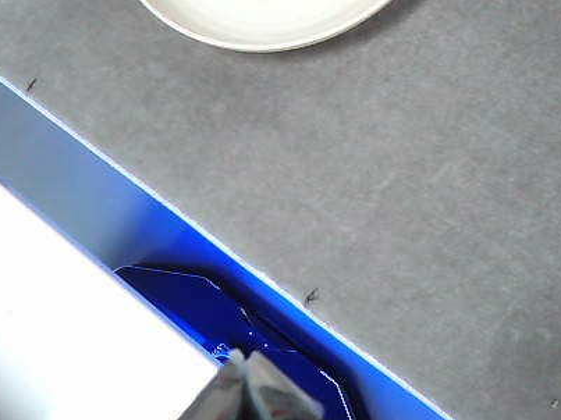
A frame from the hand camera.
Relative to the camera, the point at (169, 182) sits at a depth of 36cm.
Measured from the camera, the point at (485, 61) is 35cm away.
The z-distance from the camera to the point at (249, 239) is 35cm.
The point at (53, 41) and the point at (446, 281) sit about 28cm from each other.
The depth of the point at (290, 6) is 37cm.
